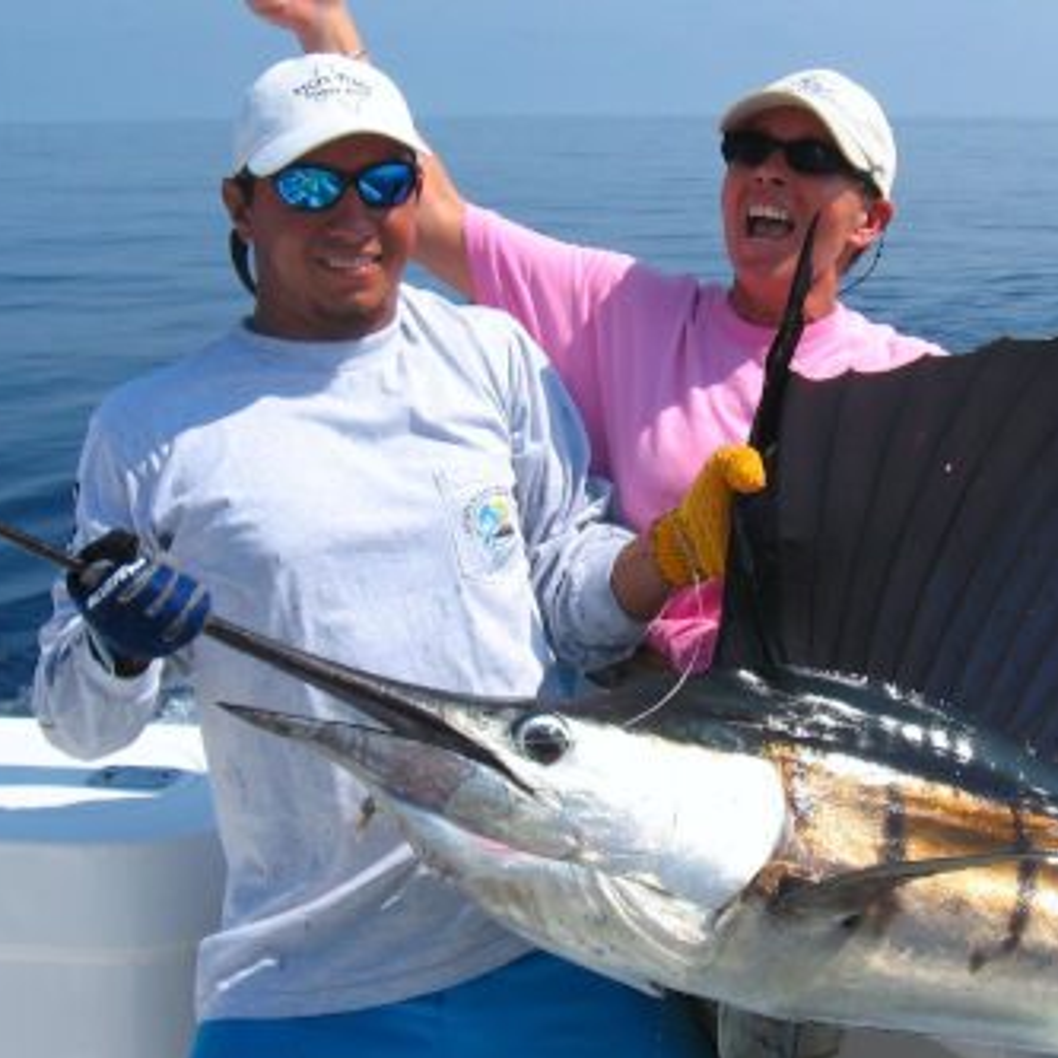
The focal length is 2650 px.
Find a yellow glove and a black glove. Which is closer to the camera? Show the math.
Yellow glove: at (706, 516), depth ~ 272.3 cm
Black glove: at (135, 602), depth ~ 238.8 cm
Comparison: 238.8 < 272.3
Answer: black glove
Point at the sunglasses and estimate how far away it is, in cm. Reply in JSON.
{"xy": [338, 182], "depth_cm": 272.3}
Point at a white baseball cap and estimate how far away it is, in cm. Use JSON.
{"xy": [316, 112], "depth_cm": 270.3}
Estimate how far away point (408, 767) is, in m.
2.377
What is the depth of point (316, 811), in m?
2.686
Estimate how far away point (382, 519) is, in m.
2.690
